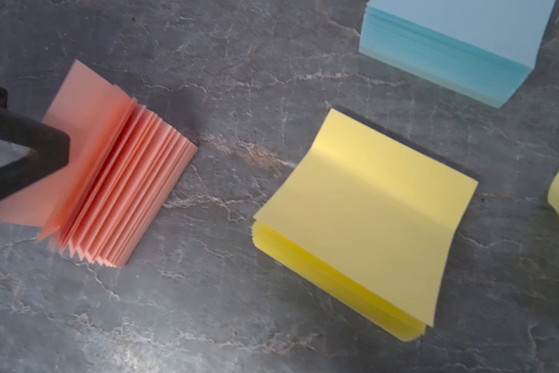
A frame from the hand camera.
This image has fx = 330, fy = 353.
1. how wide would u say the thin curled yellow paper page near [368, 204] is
7.6 centimetres
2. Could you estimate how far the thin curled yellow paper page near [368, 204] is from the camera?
15.2 centimetres
